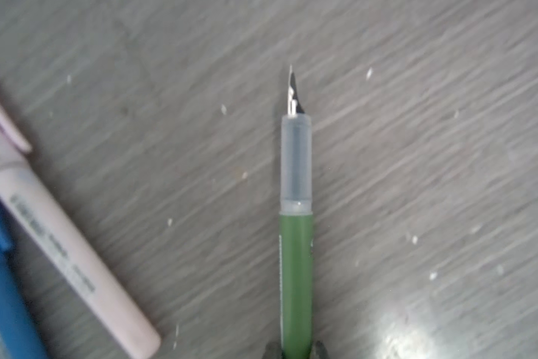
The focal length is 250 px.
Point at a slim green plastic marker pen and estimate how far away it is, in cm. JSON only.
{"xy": [295, 215], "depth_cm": 8.0}
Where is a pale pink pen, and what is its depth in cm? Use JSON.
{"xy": [2, 142], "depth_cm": 8.6}
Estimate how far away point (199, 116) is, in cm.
9.0
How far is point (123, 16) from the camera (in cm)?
8.9
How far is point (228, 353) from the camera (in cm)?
9.5
